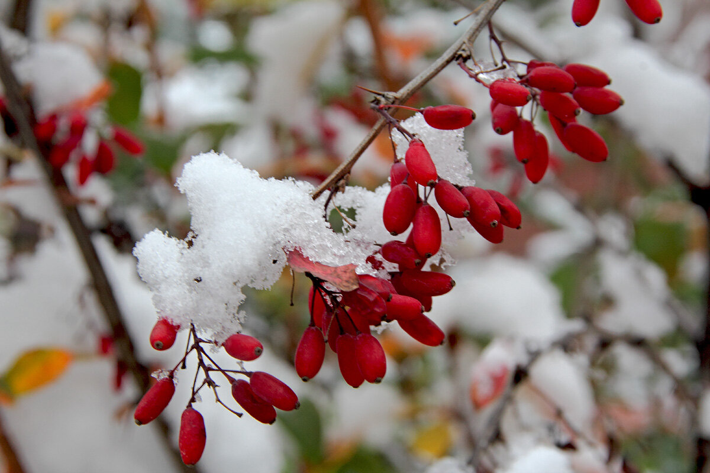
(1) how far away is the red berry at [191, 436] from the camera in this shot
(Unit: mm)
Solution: I'd say 131 mm.
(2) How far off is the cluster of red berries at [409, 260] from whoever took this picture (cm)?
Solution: Roughly 13.6 cm from the viewpoint.
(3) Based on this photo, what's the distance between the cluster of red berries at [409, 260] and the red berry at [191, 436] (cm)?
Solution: I'd say 5.0 cm.
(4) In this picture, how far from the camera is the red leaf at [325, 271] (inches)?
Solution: I'd say 4.9 in.
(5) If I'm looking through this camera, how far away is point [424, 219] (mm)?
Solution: 136 mm from the camera.
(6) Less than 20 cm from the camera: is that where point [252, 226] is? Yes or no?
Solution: Yes.
